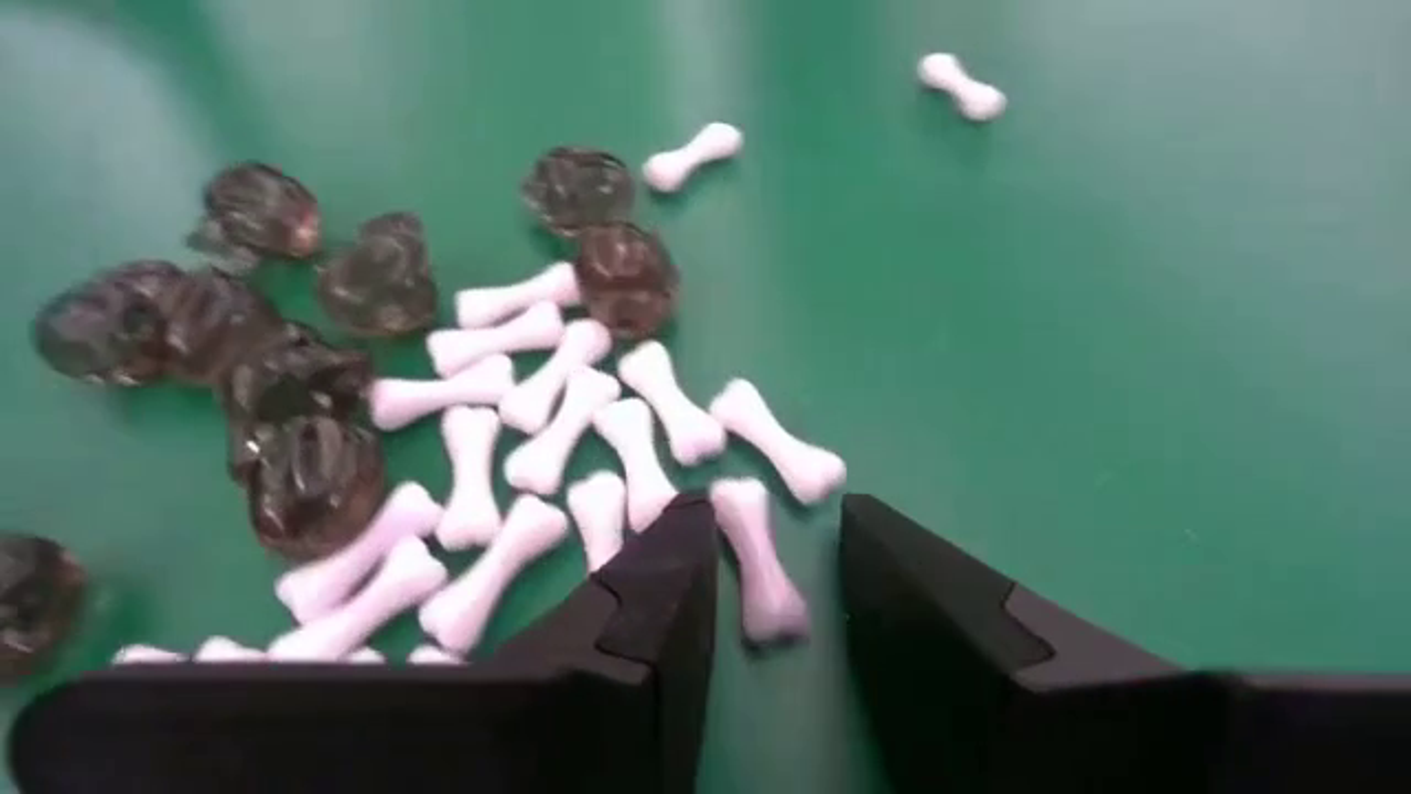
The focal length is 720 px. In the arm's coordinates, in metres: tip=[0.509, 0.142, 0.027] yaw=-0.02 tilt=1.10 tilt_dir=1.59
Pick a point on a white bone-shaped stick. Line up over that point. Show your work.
White bone-shaped stick: pixel (810, 466)
Spot straight below the gripper: (778, 530)
Gap right in the picture ≈ 0.006 m
Gap up in the picture ≈ 0.010 m
Picture right, in the arm's axes = (cos(yaw), sin(yaw)) = (cos(-0.02), sin(-0.02)) = (1.000, -0.020)
Picture up, in the arm's axes = (-sin(yaw), cos(yaw)) = (0.020, 1.000)
Move = gap right · picture right + gap up · picture up = 0.006 · (1.000, -0.020) + 0.010 · (0.020, 1.000) = (0.006, 0.010) m
Target = tip + move = (0.509, 0.142) + (0.006, 0.010) = (0.515, 0.152) m
Length of the move = √(0.006² + 0.010²) = 0.012 m
Lined up to begin with (within 0.02 m)? 0.012 < 0.02, so yes
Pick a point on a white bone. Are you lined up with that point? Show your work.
White bone: pixel (457, 345)
Spot straight below the gripper: (778, 530)
Gap right in the picture ≈ -0.057 m
Gap up in the picture ≈ 0.037 m
Picture right, in the arm's axes = (cos(yaw), sin(yaw)) = (cos(-0.02), sin(-0.02)) = (1.000, -0.020)
Picture up, in the arm's axes = (-sin(yaw), cos(yaw)) = (0.020, 1.000)
Move = gap right · picture right + gap up · picture up = -0.057 · (1.000, -0.020) + 0.037 · (0.020, 1.000) = (-0.056, 0.038) m
Target = tip + move = (0.509, 0.142) + (-0.056, 0.038) = (0.453, 0.180) m
Length of the move = √((-0.056)² + 0.038²) = 0.068 m
Lined up (within 0.02 m)? 0.068 ≥ 0.02, so no
